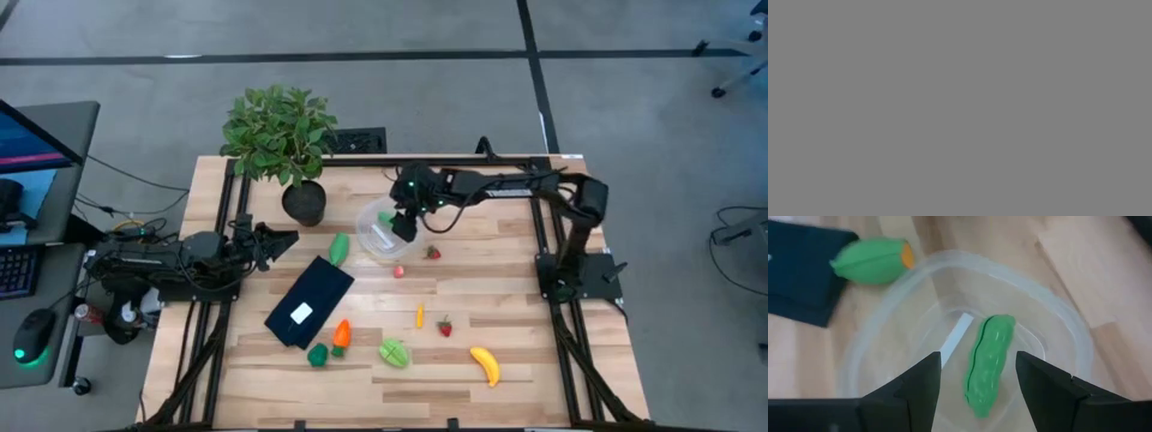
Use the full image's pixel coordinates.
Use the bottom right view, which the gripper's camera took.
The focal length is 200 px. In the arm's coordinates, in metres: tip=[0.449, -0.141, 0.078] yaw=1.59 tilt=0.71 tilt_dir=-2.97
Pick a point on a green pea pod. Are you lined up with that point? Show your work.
Green pea pod: at (989, 362)
Going straight down, the gripper lands at: (981, 368)
Offset right in the picture ≈ 0.007 m
Offset up in the picture ≈ 0.005 m
Picture right, in the arm's axes = (cos(yaw), sin(yaw)) = (cos(1.59), sin(1.59)) = (-0.019, 1.000)
Picture up, in the arm's axes = (-sin(yaw), cos(yaw)) = (-1.000, -0.019)
Move = offset right × picture right + offset up × picture up = 0.007 × (-0.019, 1.000) + 0.005 × (-1.000, -0.019) = (-0.005, 0.007) m
Goal = tip + move = (0.449, -0.141) + (-0.005, 0.007) = (0.444, -0.134) m
Length of the move = √((-0.005)² + 0.007²) = 0.009 m
Lined up (within 0.02 m)? 0.009 < 0.02, so yes
